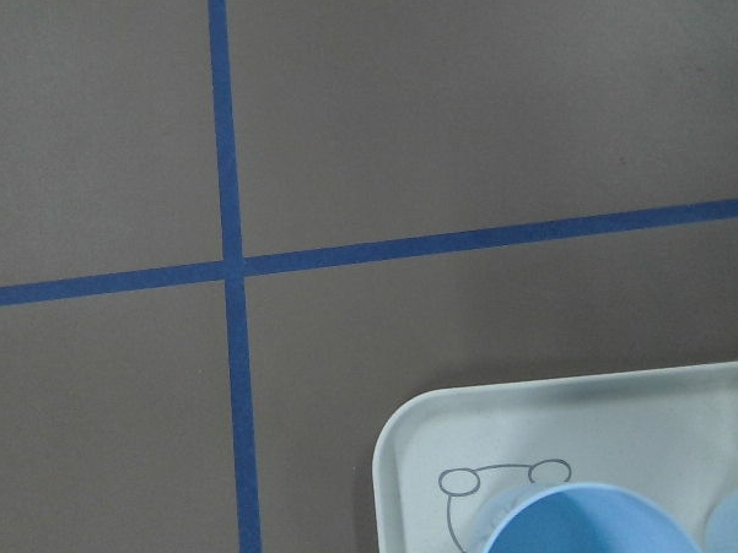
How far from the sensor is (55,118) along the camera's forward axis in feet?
1.012

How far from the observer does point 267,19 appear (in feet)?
1.046

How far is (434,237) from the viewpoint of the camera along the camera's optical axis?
287 mm

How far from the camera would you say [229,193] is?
0.971 feet

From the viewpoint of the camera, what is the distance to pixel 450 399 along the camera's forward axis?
26.2 cm

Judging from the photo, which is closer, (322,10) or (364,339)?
(364,339)

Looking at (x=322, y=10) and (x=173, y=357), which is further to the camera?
(x=322, y=10)

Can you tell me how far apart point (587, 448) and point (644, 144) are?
157 mm

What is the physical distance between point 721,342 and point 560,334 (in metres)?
0.076

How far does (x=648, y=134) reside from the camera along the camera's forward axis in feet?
0.971

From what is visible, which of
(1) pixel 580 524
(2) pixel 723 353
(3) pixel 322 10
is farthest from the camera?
(3) pixel 322 10

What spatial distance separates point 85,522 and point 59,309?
0.336 ft

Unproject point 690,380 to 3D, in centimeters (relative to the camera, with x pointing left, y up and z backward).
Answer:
(-15.0, -4.9, -26.4)

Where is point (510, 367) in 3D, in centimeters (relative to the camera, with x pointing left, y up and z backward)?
(-6.7, -4.3, -27.1)

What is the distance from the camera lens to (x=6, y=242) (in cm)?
29.4

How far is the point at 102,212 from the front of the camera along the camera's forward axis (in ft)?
0.969

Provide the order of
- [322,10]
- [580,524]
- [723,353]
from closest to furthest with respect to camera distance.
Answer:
1. [580,524]
2. [723,353]
3. [322,10]

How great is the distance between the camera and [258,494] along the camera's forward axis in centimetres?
26.2

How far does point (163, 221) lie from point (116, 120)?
6.4 cm

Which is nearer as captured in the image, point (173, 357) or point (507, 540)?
point (507, 540)

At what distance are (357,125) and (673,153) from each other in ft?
0.537

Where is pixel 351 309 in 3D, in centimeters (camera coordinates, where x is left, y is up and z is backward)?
(0.8, -1.6, -28.0)

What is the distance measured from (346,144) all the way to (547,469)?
18.7 centimetres
